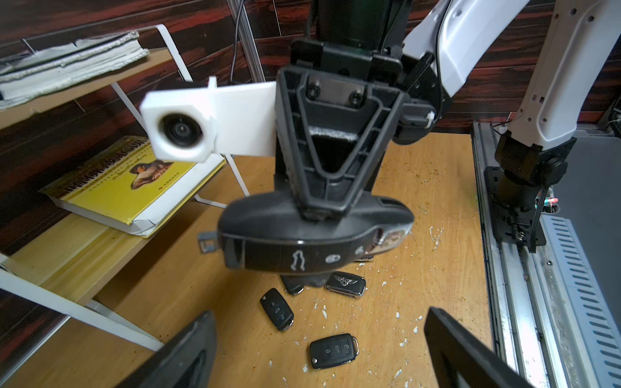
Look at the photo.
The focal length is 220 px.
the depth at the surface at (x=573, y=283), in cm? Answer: The camera is 32.6 centimeters from the surface at (x=573, y=283).
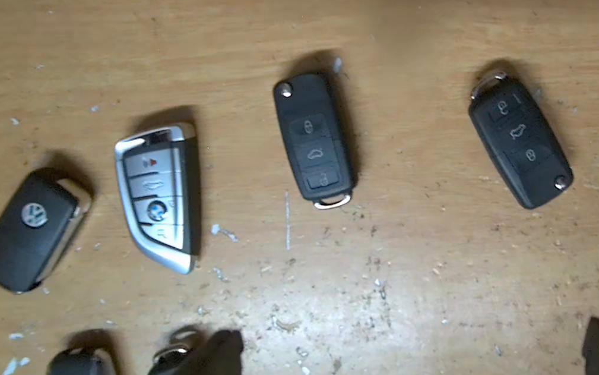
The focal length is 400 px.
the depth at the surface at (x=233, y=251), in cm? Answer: The camera is 25.2 centimeters from the surface at (x=233, y=251).
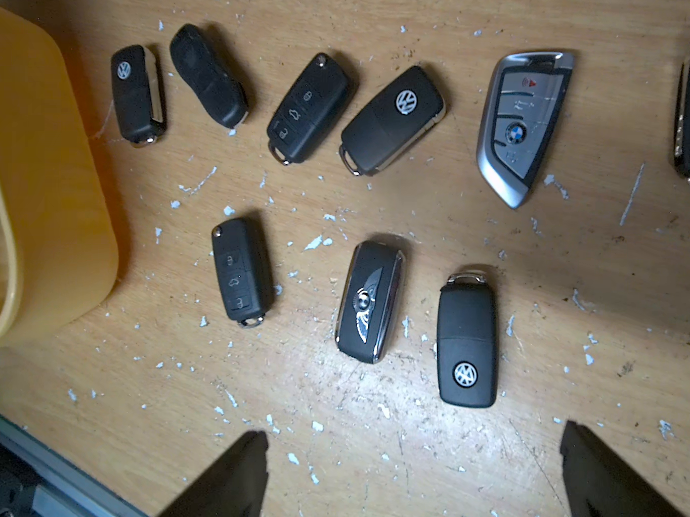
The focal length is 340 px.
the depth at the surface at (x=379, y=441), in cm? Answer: The camera is 21.6 centimeters from the surface at (x=379, y=441).
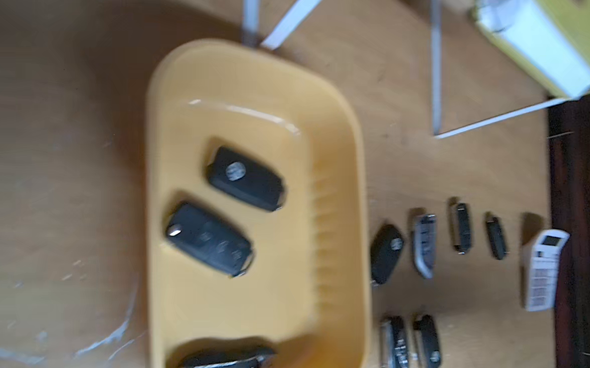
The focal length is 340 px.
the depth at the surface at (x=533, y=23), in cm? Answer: The camera is 21.9 centimeters from the surface at (x=533, y=23).
